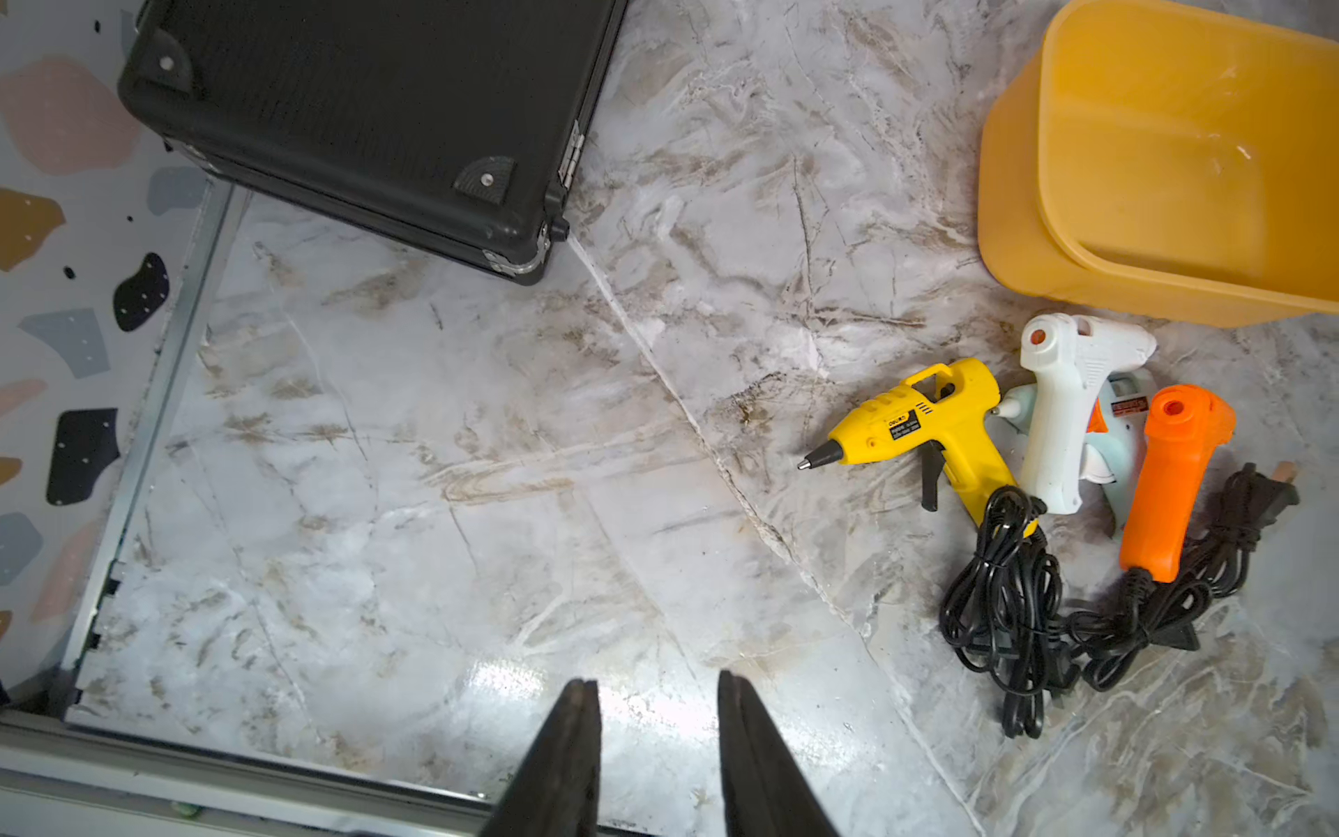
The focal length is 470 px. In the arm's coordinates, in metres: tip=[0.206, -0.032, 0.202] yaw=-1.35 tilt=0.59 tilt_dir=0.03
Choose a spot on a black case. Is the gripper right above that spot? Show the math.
Black case: pixel (402, 114)
Going straight down, the gripper lands at: (621, 561)
Gap right in the image ~ -0.115 m
Gap up in the image ~ 0.218 m
Image right, in the arm's axes = (cos(yaw), sin(yaw)) = (cos(-1.35), sin(-1.35)) = (0.219, -0.976)
Image up, in the arm's axes = (-sin(yaw), cos(yaw)) = (0.976, 0.219)
Move = gap right * image right + gap up * image up = -0.115 * (0.219, -0.976) + 0.218 * (0.976, 0.219) = (0.188, 0.160) m
New position = tip + move = (0.206, -0.032) + (0.188, 0.160) = (0.394, 0.128) m
Length of the move = sqrt(0.188**2 + 0.160**2) = 0.247 m
Lined up (within 0.02 m)? 0.247 >= 0.02, so no
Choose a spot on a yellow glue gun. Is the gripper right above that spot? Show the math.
Yellow glue gun: pixel (899, 423)
Going straight down, the gripper lands at: (621, 561)
Gap right in the image ~ 0.166 m
Gap up in the image ~ 0.079 m
Image right, in the arm's axes = (cos(yaw), sin(yaw)) = (cos(-1.35), sin(-1.35)) = (0.219, -0.976)
Image up, in the arm's axes = (-sin(yaw), cos(yaw)) = (0.976, 0.219)
Move = gap right * image right + gap up * image up = 0.166 * (0.219, -0.976) + 0.079 * (0.976, 0.219) = (0.113, -0.145) m
New position = tip + move = (0.206, -0.032) + (0.113, -0.145) = (0.319, -0.177) m
Length of the move = sqrt(0.113**2 + (-0.145)**2) = 0.184 m
Lined up (within 0.02 m)? 0.184 >= 0.02, so no
